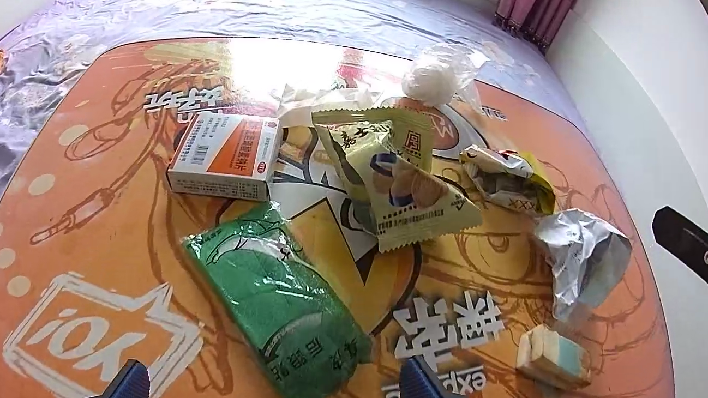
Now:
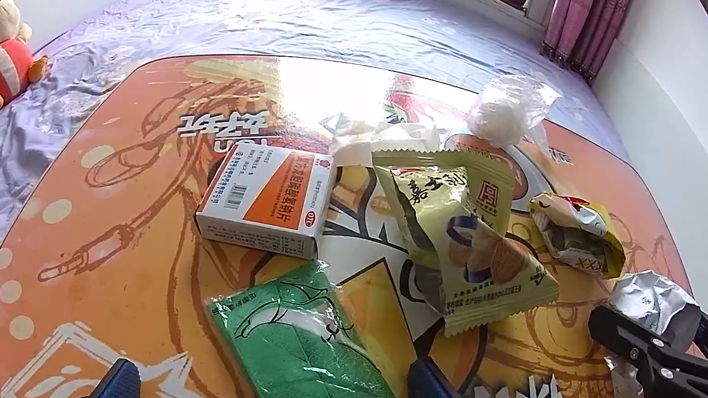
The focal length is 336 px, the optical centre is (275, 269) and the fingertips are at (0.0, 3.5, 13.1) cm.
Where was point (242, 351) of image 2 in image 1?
[214, 274]
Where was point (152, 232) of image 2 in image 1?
[130, 191]
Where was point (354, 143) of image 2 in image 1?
[297, 107]
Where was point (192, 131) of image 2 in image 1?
[157, 106]
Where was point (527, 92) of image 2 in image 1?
[457, 58]
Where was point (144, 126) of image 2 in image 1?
[114, 105]
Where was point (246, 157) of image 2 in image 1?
[206, 124]
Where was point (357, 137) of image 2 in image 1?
[300, 102]
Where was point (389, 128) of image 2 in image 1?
[328, 93]
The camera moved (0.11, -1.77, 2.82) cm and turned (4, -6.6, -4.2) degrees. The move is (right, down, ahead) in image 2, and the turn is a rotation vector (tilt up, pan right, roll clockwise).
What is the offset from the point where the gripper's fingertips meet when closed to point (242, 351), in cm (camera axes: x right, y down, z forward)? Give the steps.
In image 1: (214, 274)
Lens distortion: small
Corrected for the turn = (214, 274) rotated by (-4, 6.6, 4.2) degrees = (252, 294)
Parallax in y = 294 − 351 = -57 px
Pixels from centre = 294 − 269 = 25 px
Depth = (focal length × move down − pixels from centre × move ahead) / parallax = (336 × (-1.77) − 25 × 2.82) / (-57) = (-594.72 − 70.5) / (-57) = -665.22 / (-57) = 11.7 cm
Right of the camera = (x − centre x) × depth / focal length = (242 − 275) × 11.7 / 336 = -1.1 cm
Down from the camera = (y − centre y) × depth / focal length = (351 − 269) × 11.7 / 336 = 2.9 cm
From the fingertips = (right, down, depth) − fingertips = (-1.1, 2.9, 11.7) − (0.0, 3.5, 13.1) = (-1.1, -0.6, -1.4) cm
Between the fingers? yes
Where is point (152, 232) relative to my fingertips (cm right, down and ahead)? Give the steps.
In image 1: (130, 191)
Lens distortion: too large to triangulate
Estimated depth ≈ 14.6 cm
Right of the camera ≈ -5.6 cm
Down from the camera ≈ -1.7 cm
From the fingertips = (right, down, depth) − fingertips = (-5.6, -1.7, 14.6) − (0.0, 3.5, 13.1) = (-5.6, -5.2, 1.5) cm
Between the fingers? no
